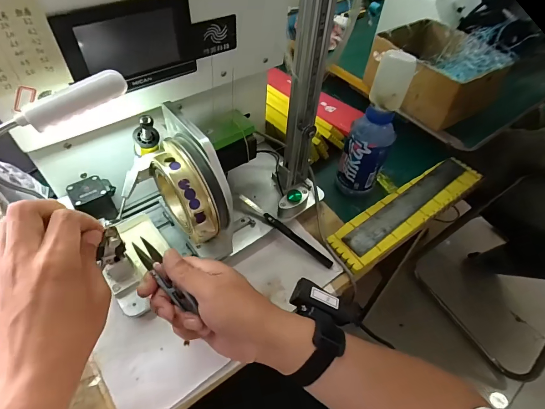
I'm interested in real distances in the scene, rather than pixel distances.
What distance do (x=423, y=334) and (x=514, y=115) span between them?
0.84 metres

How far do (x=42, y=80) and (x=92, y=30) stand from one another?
334 mm

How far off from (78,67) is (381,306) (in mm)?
1214

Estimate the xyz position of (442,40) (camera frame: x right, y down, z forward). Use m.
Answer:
(0.322, -0.309, 0.615)

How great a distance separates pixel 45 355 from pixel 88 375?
0.538 feet

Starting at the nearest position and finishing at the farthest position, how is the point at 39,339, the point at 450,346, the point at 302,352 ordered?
the point at 39,339 → the point at 302,352 → the point at 450,346

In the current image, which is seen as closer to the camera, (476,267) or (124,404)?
(124,404)

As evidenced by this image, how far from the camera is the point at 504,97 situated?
658mm

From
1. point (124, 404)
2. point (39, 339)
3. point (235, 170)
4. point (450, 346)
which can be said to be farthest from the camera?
point (450, 346)

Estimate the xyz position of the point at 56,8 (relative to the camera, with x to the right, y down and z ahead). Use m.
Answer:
(-0.182, -0.165, 0.275)

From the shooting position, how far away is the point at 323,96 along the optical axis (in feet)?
2.44

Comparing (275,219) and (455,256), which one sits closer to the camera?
(275,219)

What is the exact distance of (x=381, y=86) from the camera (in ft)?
1.48

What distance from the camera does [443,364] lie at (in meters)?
1.12

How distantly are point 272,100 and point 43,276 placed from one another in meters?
0.47

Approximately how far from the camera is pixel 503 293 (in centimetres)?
115.1

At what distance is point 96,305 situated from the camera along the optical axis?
0.28 meters

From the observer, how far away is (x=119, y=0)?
0.978 ft

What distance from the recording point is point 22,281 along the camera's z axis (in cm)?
25.3

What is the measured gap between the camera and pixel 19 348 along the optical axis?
9.70 inches

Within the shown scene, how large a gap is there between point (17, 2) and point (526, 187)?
1054 mm

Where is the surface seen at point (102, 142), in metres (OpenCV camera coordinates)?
(-0.218, -0.079, 0.418)

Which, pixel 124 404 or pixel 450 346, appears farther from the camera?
pixel 450 346
